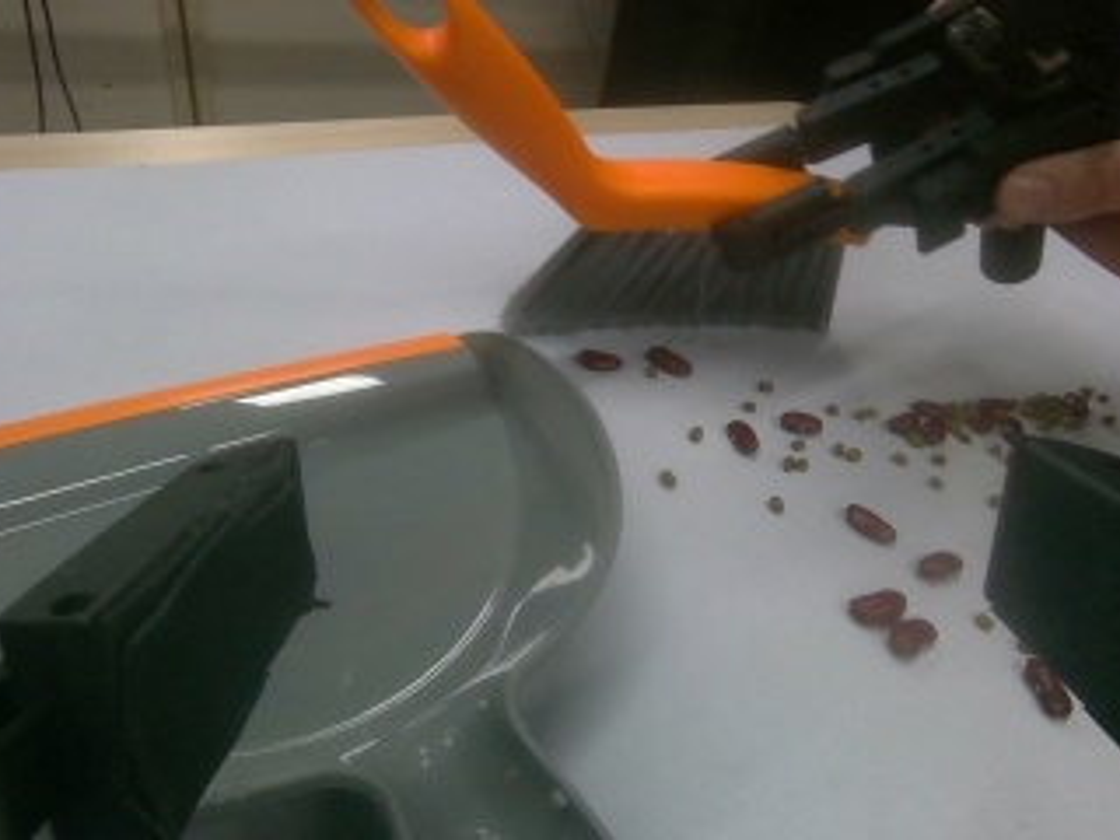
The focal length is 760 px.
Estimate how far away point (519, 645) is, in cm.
18.3
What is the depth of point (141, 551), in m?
0.065
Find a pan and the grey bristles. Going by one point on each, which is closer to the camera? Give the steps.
Pan: pixel (358, 526), depth ~ 20.1 cm
Grey bristles: pixel (673, 278), depth ~ 29.2 cm
Compare the depths: 20.1 < 29.2
Answer: pan
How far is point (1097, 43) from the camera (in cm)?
21.8
